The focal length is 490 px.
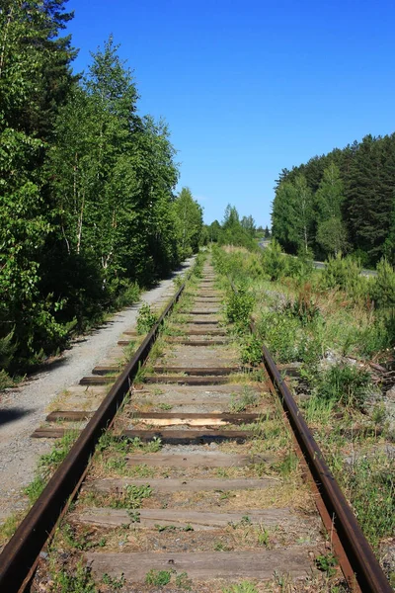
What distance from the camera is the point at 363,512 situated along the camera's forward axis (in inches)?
113

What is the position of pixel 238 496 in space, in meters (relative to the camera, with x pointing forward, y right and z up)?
(3.24, 0.27, -1.33)

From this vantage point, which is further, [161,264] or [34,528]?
[161,264]

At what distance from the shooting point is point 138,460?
3789mm

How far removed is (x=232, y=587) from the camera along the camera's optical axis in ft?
7.63

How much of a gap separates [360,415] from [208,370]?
226 centimetres

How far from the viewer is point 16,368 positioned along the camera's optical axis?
716 centimetres

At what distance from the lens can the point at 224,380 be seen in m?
5.97

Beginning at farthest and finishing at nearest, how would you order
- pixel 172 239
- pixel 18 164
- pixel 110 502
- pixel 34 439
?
pixel 172 239 > pixel 18 164 > pixel 34 439 > pixel 110 502

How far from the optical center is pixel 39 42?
25609mm

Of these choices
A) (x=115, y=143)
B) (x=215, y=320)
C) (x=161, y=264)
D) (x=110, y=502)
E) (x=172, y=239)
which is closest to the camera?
(x=110, y=502)

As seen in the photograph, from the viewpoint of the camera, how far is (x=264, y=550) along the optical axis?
8.56 feet

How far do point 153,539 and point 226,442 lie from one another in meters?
1.46

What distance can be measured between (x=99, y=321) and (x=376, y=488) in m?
9.08

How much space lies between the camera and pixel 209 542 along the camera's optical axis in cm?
272

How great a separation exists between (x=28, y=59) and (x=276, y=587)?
286 inches

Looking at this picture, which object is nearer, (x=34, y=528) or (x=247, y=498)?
(x=34, y=528)

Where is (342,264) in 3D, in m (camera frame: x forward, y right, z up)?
(13.59, 4.04, 0.90)

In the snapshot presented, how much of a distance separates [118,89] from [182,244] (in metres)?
32.0

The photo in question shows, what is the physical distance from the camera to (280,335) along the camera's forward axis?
7484 millimetres

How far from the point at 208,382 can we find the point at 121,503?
292cm

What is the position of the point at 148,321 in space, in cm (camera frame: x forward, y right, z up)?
(945, -95, -49)

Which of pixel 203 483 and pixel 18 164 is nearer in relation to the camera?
pixel 203 483
